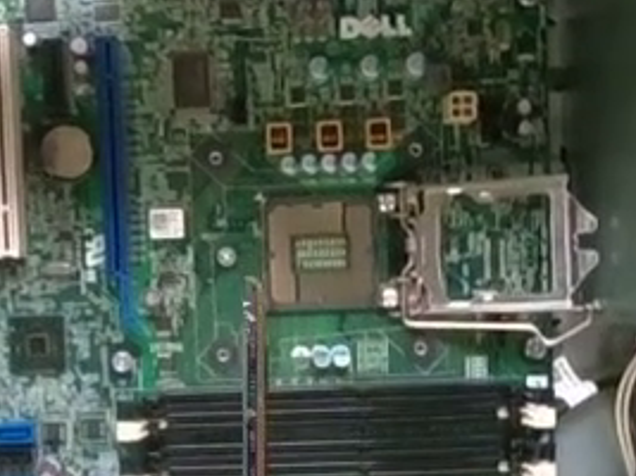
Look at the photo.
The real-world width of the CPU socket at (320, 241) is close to 3.9 centimetres.
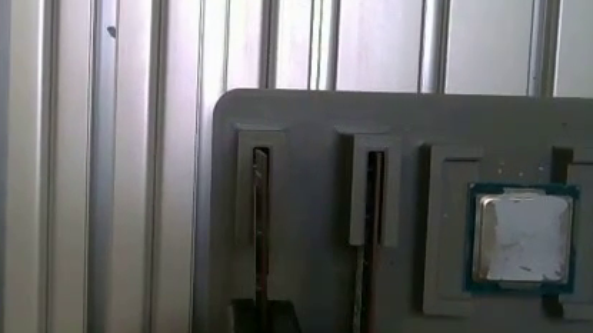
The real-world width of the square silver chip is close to 3.2 centimetres.
